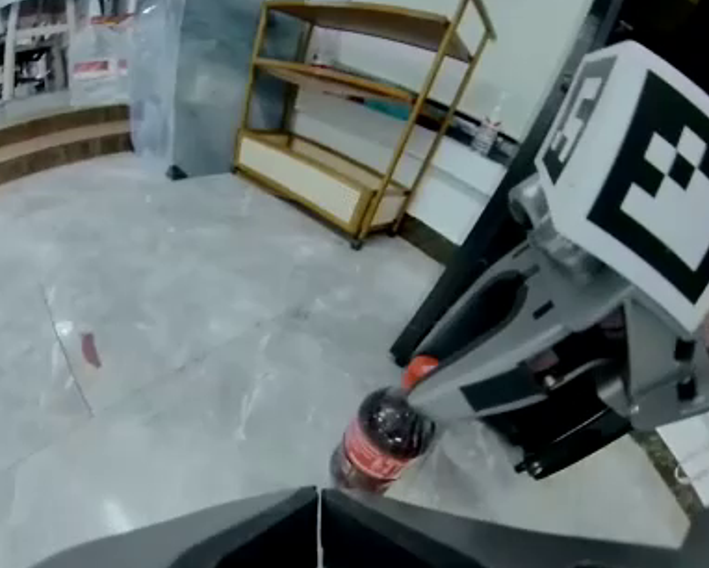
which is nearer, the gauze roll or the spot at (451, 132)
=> Gauze roll not visible
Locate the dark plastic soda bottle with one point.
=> (381, 440)
